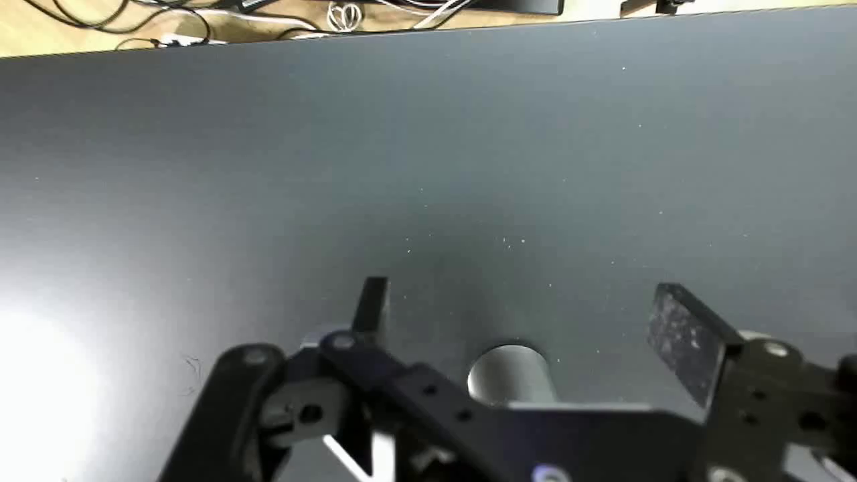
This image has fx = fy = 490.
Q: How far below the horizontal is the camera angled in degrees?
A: 72
